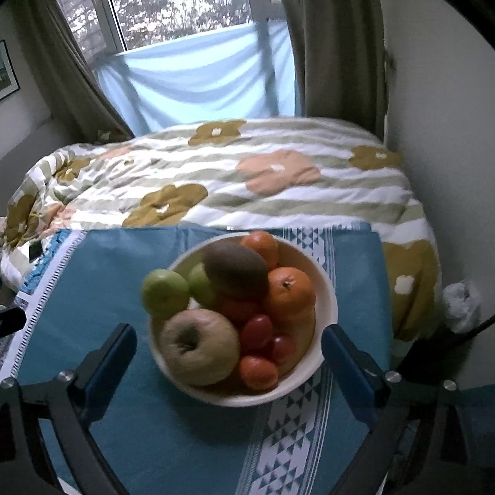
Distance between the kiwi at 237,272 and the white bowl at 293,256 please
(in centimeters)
9.4 centimeters.
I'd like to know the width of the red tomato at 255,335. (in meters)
0.030 meters.
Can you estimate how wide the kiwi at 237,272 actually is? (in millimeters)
57 millimeters.
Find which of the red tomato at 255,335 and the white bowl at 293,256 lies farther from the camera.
The white bowl.
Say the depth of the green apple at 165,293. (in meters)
0.216 meters.
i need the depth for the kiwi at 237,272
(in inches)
8.0 inches.
